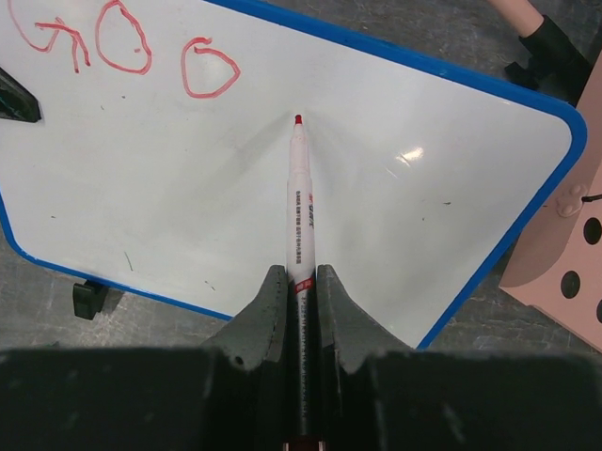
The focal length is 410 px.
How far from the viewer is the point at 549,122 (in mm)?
173

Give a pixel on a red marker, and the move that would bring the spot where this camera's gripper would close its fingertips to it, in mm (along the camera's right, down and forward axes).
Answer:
[300,197], offset (-2, -28, 5)

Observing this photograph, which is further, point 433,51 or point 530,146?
point 433,51

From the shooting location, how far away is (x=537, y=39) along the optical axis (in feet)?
1.023

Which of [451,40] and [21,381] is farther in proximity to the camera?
[451,40]

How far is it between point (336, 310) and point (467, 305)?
27.2 centimetres

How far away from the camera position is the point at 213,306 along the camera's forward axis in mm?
289

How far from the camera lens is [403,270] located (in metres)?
0.232

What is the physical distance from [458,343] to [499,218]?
0.165m

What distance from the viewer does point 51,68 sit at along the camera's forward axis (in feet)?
0.643

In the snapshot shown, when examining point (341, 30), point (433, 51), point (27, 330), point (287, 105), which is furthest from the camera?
point (433, 51)

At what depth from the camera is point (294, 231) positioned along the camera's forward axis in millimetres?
146

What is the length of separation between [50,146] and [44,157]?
0.034ft

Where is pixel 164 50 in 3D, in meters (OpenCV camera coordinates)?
(-0.061, -0.078, 0.181)

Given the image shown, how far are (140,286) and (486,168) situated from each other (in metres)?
0.235

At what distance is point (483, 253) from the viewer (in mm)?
218

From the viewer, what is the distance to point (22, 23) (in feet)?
0.602

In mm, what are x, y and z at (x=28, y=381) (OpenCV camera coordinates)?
(-22, 13, 33)
